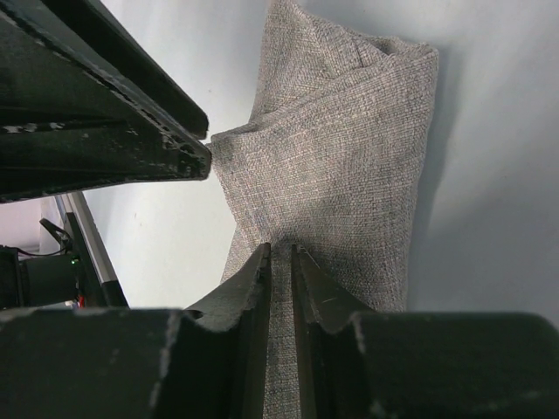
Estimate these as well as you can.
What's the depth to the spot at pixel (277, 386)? Looks like 15.8 cm.
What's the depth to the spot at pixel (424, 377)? Looks like 3.0 cm.
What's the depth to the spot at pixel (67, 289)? Looks like 43.9 cm.
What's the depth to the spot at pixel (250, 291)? Looks like 9.1 cm.
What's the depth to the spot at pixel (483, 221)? Looks like 11.7 cm.
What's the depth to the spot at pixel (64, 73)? Looks like 10.4 cm.
